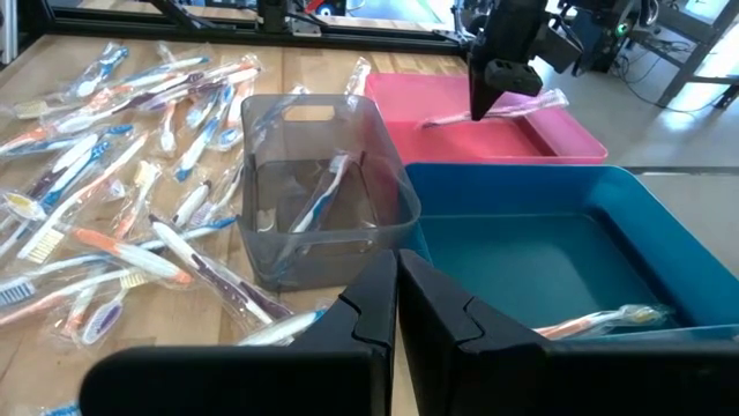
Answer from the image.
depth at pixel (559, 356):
3.5 centimeters
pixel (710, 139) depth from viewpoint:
249.9 centimeters
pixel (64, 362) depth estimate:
25.2 centimeters
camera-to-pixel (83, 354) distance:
25.5 centimeters
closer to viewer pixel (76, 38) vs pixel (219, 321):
pixel (219, 321)
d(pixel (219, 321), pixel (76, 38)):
59.8 centimeters
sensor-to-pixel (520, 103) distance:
54.2 centimeters
